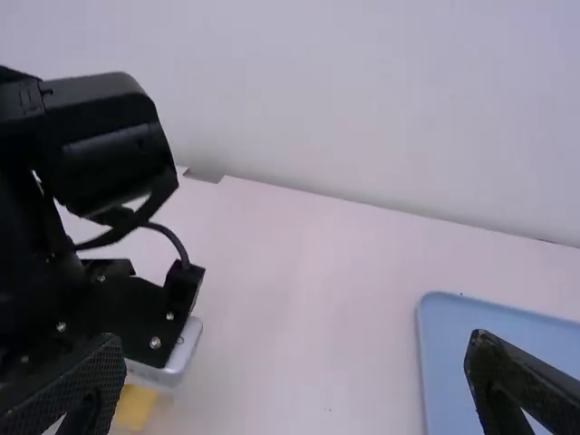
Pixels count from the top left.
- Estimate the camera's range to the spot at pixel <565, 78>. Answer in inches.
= 17.4
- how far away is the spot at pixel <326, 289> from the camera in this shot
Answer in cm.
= 43.0
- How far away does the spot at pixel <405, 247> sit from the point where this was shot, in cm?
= 50.9
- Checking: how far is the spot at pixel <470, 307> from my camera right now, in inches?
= 16.7
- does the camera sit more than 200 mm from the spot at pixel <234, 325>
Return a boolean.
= true
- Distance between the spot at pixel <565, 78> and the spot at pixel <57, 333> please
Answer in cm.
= 58.5
